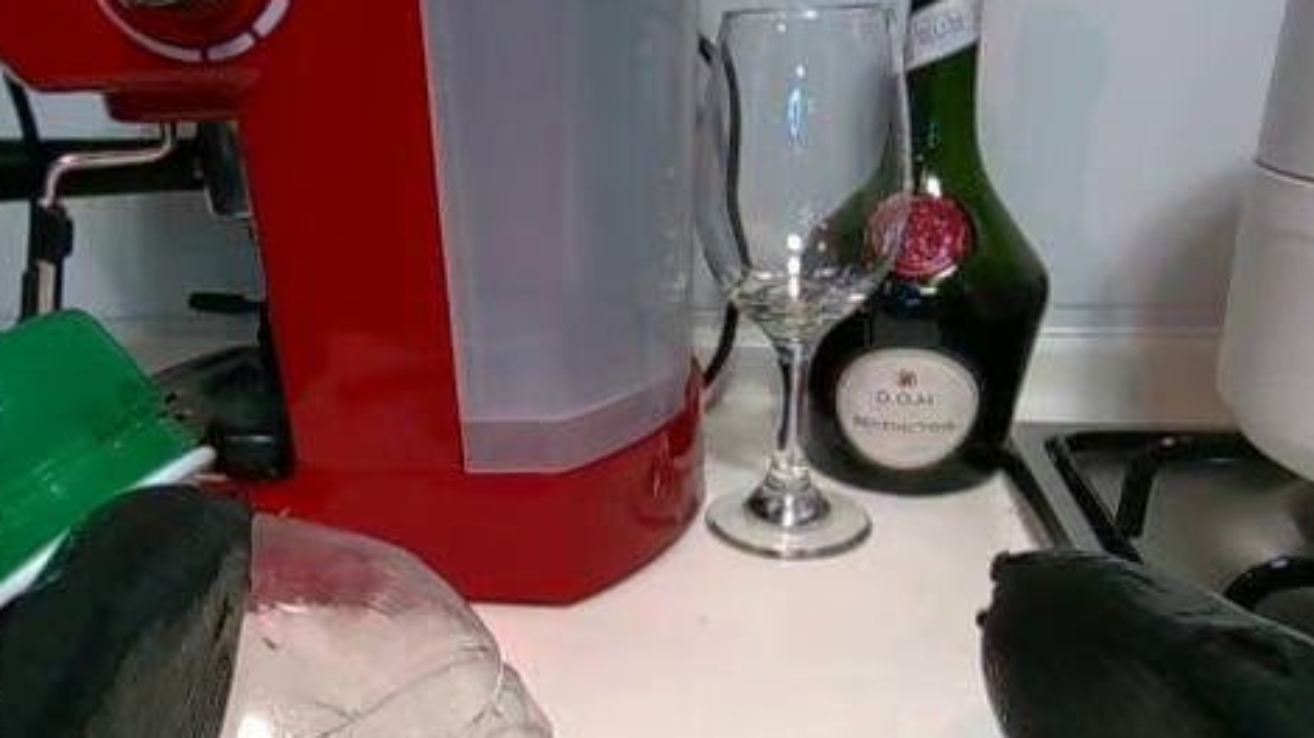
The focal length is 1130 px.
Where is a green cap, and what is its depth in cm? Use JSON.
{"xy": [40, 423], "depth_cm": 9.8}
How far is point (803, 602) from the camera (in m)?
0.406
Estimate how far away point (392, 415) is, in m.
0.395
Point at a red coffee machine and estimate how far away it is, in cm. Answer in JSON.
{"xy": [431, 6], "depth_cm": 33.9}
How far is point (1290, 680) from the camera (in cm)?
7.0
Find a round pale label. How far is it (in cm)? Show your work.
Location: (910, 403)
Endpoints: (837, 409), (977, 409)
Size in the image = 977 - 837 = 140 px
Actual size ≈ 5.4 cm
Distance = focal length × actual size / size in the image = 1130 × 5.4 / 140 = 43.6 cm
